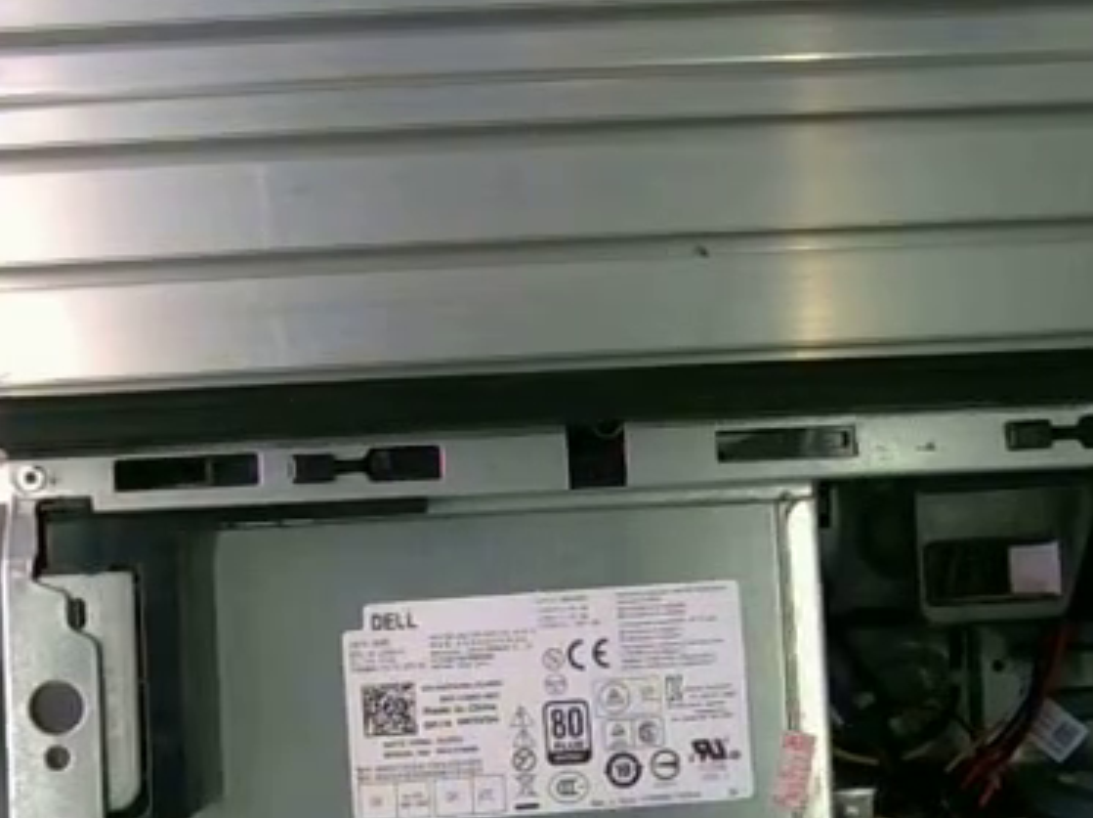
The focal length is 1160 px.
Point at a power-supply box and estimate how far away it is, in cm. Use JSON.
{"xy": [508, 713], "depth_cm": 22.2}
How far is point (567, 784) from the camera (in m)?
0.222
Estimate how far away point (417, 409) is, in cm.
21.3
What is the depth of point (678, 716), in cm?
22.3
